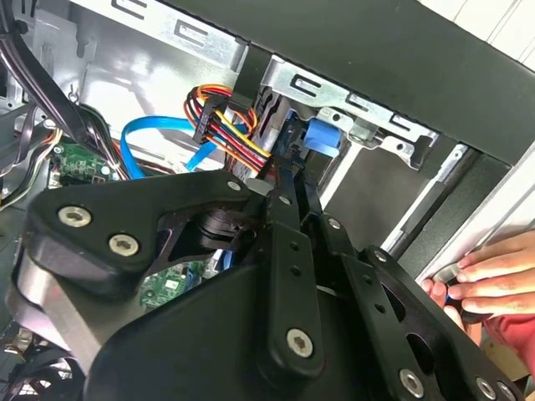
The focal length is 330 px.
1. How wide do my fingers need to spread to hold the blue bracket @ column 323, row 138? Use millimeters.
17 millimeters
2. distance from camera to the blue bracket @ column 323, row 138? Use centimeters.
15.5 centimeters
